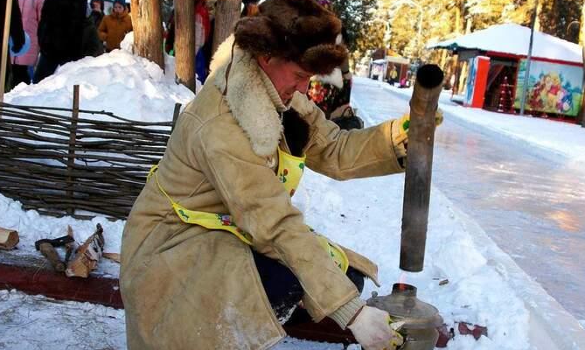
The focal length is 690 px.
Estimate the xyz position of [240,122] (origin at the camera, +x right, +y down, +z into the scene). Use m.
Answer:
(-0.16, -0.16, 2.09)

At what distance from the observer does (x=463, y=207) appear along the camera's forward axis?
22.3ft

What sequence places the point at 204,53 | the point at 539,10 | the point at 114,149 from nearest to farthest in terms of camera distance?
the point at 114,149 → the point at 204,53 → the point at 539,10

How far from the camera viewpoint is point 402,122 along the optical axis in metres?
2.48

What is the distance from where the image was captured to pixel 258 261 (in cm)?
225

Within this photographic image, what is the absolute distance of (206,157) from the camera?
6.77ft

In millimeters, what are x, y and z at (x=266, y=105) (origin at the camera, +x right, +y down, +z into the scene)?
(-81, -216, 2142)

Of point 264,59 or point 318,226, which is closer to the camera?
point 264,59

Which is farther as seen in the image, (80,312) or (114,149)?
(114,149)

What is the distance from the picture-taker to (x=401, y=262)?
7.85ft

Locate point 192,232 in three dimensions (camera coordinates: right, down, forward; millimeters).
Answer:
(-321, 184, 2225)

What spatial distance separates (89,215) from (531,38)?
22.9m

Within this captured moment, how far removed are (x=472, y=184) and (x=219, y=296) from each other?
22.1 feet

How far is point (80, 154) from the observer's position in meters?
4.18

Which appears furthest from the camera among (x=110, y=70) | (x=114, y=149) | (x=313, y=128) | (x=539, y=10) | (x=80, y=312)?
(x=539, y=10)

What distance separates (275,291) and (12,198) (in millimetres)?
2537

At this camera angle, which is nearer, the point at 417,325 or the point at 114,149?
the point at 417,325

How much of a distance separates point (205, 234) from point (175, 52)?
21.7 ft

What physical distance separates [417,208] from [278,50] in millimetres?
719

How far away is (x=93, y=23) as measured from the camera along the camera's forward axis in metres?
8.69

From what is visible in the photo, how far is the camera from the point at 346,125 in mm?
6245

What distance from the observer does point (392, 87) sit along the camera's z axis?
44.6 meters

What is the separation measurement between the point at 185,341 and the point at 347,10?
1007 inches
